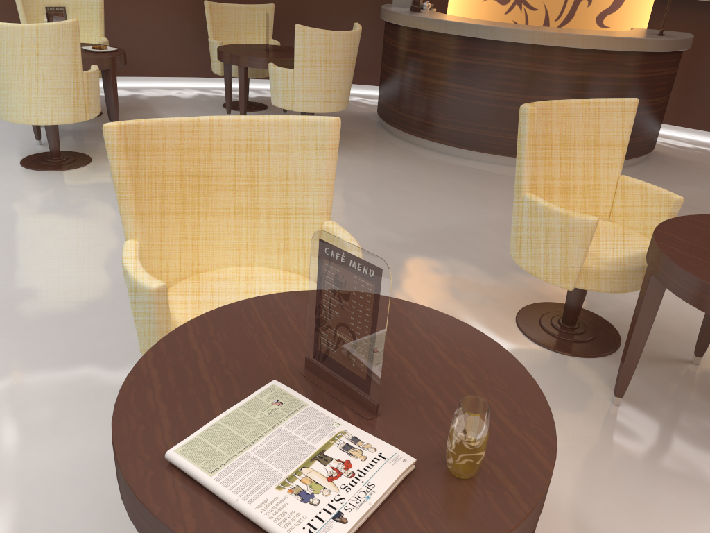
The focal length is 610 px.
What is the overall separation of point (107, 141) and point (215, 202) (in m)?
0.45

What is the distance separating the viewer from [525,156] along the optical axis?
2.46 metres

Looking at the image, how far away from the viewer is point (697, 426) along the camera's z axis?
2.32m

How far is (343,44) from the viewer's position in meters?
4.80

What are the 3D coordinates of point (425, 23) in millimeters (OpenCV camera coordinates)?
(588, -2032, 5141)

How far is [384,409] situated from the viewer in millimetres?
1227

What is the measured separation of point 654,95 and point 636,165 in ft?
2.10

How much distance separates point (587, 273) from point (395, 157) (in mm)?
3001

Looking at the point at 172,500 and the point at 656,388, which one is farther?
the point at 656,388

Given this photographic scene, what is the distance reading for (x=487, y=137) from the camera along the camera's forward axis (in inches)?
204

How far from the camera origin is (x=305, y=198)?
2107 millimetres

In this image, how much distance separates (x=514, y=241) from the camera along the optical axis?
2.66 metres

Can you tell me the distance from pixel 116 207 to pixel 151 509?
3.18 meters

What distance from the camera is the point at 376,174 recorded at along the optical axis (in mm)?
4796

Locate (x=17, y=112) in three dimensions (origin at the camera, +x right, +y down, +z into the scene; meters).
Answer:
(-2.21, -1.01, 4.03)

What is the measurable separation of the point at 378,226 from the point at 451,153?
189 centimetres

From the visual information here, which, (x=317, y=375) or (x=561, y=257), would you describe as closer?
(x=317, y=375)

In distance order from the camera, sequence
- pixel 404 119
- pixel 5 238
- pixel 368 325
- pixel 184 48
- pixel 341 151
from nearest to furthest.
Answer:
pixel 368 325 → pixel 5 238 → pixel 341 151 → pixel 404 119 → pixel 184 48

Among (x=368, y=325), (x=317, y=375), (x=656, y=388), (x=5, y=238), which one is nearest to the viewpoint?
(x=368, y=325)

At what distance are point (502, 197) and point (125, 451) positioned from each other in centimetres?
385

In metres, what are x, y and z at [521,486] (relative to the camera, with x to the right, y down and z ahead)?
(0.29, 0.38, 1.07)

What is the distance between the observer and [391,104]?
585 centimetres
